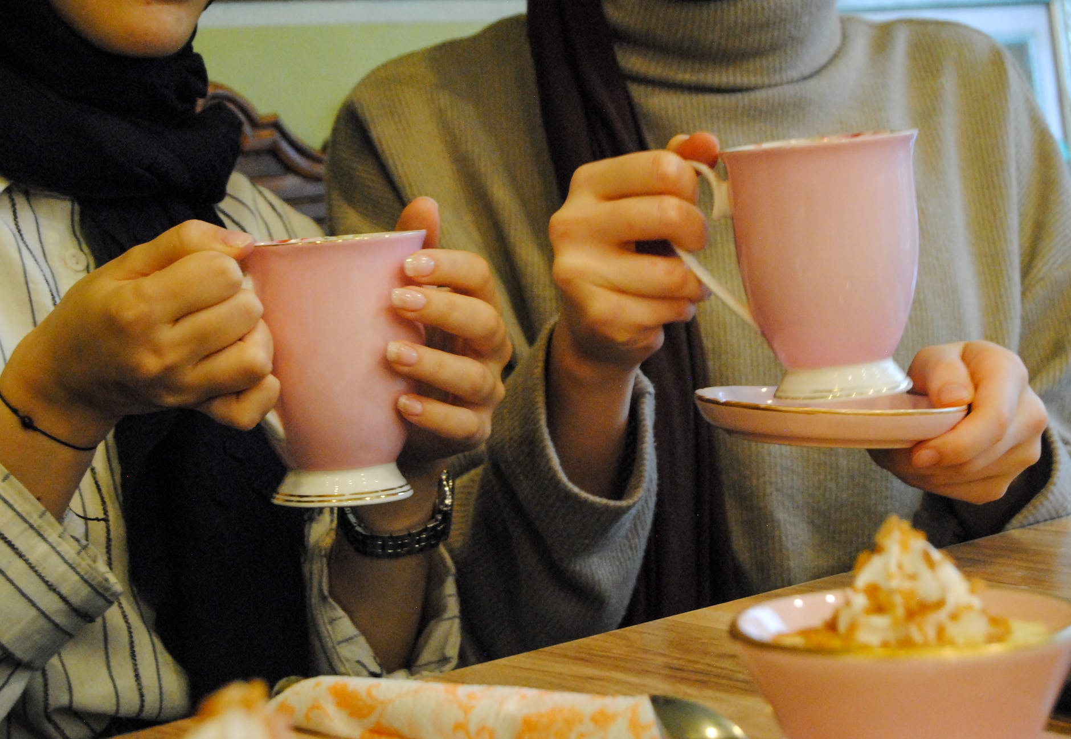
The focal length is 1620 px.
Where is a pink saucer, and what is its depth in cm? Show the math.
Pixel: (826, 418)
Endpoints: (699, 409), (955, 424)
Span in pixels = √((955 − 699)² + (424 − 409)²) = 256 px
Actual span ≈ 11.8 cm
Depth = focal length × actual span ÷ span in pixels = 1620 × 11.8 ÷ 256 = 74.7 cm
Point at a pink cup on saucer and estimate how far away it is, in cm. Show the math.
Pixel: (825, 257)
Endpoints: (805, 139), (846, 396)
Span in pixels = √((846 − 805)² + (396 − 139)²) = 260 px
Actual span ≈ 12.1 cm
Depth = focal length × actual span ÷ span in pixels = 1620 × 12.1 ÷ 260 = 75.4 cm
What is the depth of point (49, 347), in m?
0.789
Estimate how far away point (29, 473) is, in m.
0.819
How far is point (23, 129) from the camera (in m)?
1.006
